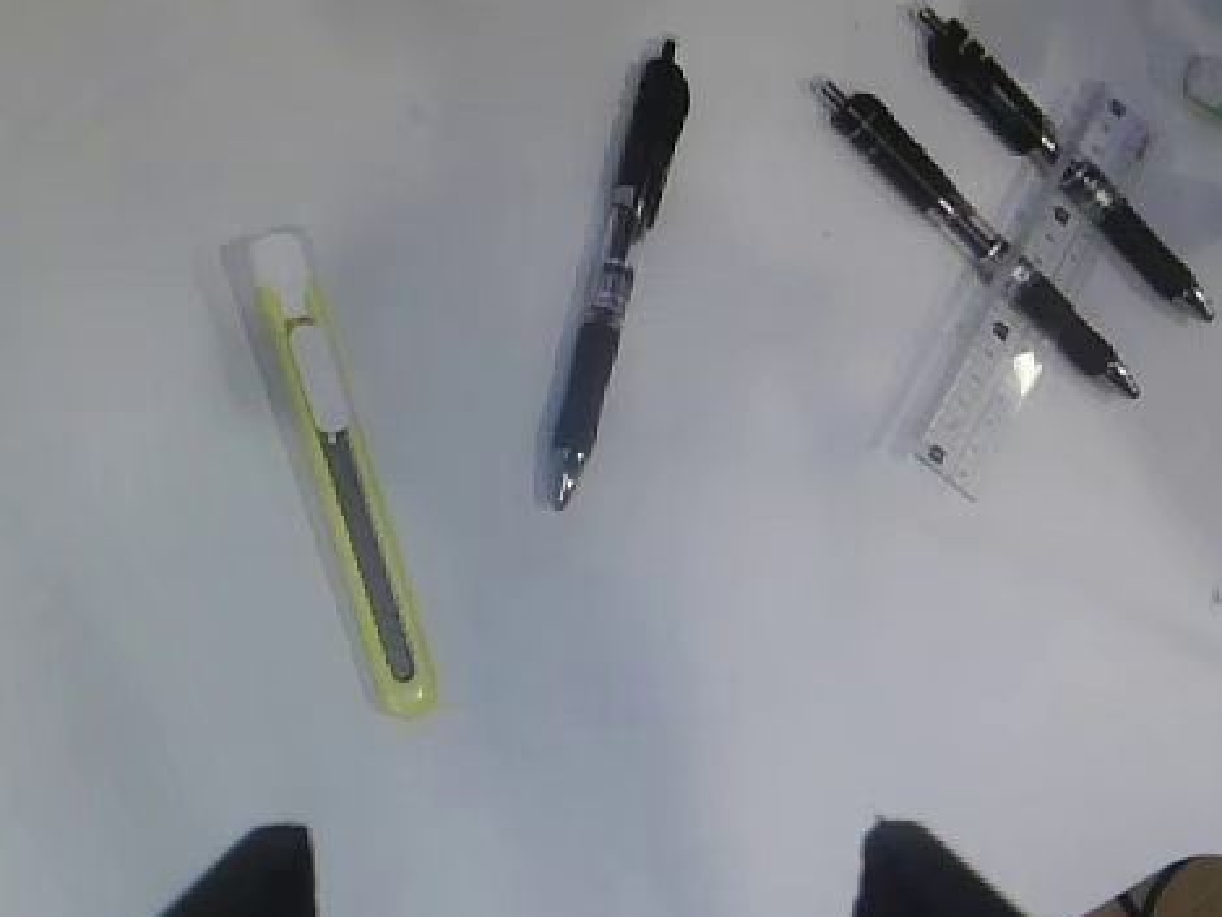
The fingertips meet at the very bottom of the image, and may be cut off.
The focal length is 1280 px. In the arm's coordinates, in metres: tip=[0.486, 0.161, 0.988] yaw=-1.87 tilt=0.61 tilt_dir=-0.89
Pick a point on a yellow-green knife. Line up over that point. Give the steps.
Yellow-green knife: at (342, 504)
Where the gripper would land: (260, 805)
Gap right in the image ~ 0.016 m
Gap up in the image ~ 0.077 m
Image right, in the arm's axes = (cos(yaw), sin(yaw)) = (cos(-1.87), sin(-1.87)) = (-0.295, -0.956)
Image up, in the arm's axes = (-sin(yaw), cos(yaw)) = (0.956, -0.295)
Move = gap right * image right + gap up * image up = 0.016 * (-0.295, -0.956) + 0.077 * (0.956, -0.295) = (0.069, -0.038) m
New position = tip + move = (0.486, 0.161) + (0.069, -0.038) = (0.555, 0.123) m
Distance to move = sqrt(0.069**2 + (-0.038)**2) = 0.079 m
Already lined up (within 0.02 m)? 0.079 >= 0.02, so no
